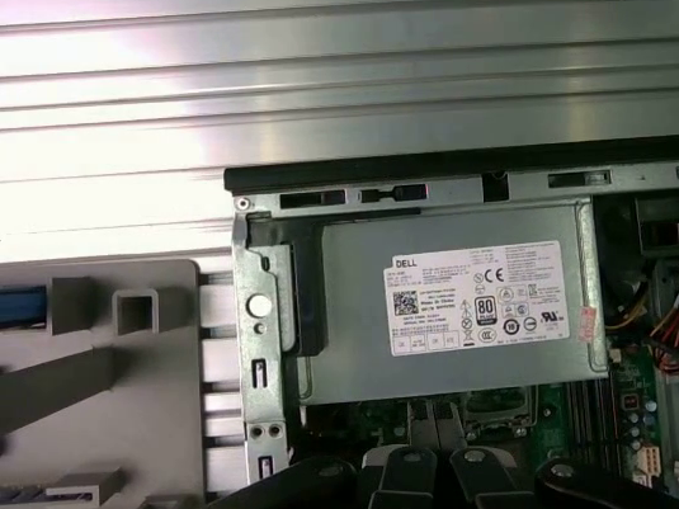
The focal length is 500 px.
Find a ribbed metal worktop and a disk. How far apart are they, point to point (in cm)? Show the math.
Ribbed metal worktop: at (378, 72), depth ≈ 38.2 cm
Disk: at (19, 305), depth ≈ 30.5 cm
Gap across the image ≈ 27.3 cm
Depth gap = 38.2 − 30.5 = 7.7 cm
Straight-line distance = √(gap across the image² + depth gap²) = √(27.3² + 7.7²) = 28.4 cm
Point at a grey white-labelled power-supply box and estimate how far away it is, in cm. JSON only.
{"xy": [453, 302], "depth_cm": 21.6}
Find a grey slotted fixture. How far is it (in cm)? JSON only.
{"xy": [150, 408], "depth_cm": 36.0}
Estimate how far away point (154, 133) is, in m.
0.375
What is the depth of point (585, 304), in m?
0.217
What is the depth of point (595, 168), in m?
0.211
